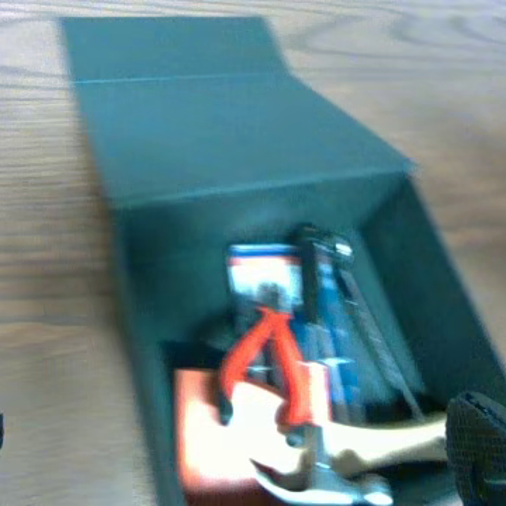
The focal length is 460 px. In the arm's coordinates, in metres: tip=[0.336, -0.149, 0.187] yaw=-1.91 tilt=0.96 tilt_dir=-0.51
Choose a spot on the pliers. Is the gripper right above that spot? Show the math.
Pliers: at (273, 325)
Going straight down, the gripper lands at: (141, 463)
Offset right in the picture: about 0.068 m
Offset up in the picture: about 0.075 m
Picture right, in the arm's axes = (cos(yaw), sin(yaw)) = (cos(-1.91), sin(-1.91)) = (-0.333, -0.943)
Picture up, in the arm's axes = (-sin(yaw), cos(yaw)) = (0.943, -0.333)
Move = offset right * picture right + offset up * picture up = 0.068 * (-0.333, -0.943) + 0.075 * (0.943, -0.333) = (0.048, -0.089) m
Target = tip + move = (0.336, -0.149) + (0.048, -0.089) = (0.384, -0.238) m
Distance to move = sqrt(0.048^2 + (-0.089)^2) = 0.101 m
Lined up (within 0.02 m)? 0.101 >= 0.02, so no
